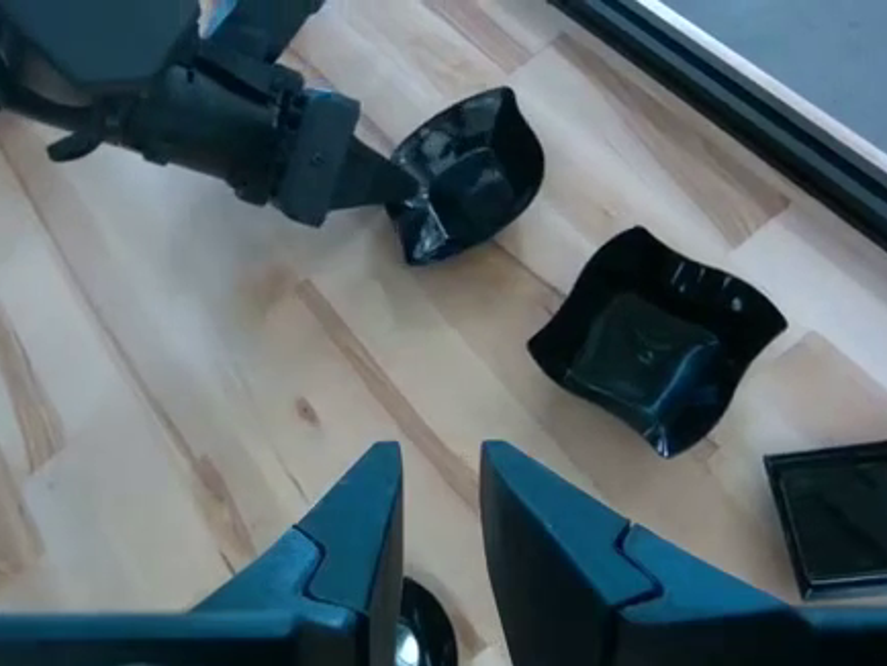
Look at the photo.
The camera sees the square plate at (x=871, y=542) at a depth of 28.2 centimetres.
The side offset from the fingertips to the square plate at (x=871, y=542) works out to 19.4 centimetres right.
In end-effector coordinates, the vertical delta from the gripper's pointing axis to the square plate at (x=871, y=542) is 11.5 centimetres down.
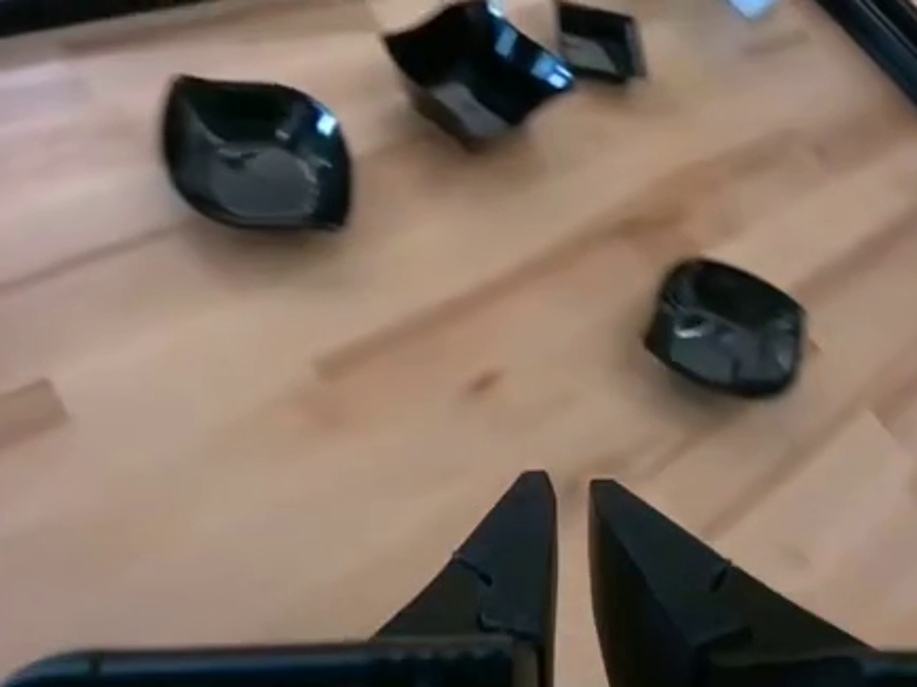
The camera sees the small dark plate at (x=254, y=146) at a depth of 32.5 centimetres.
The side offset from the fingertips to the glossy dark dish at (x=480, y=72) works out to 3.4 centimetres left.
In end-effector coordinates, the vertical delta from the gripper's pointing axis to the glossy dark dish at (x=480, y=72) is 9.3 centimetres up.
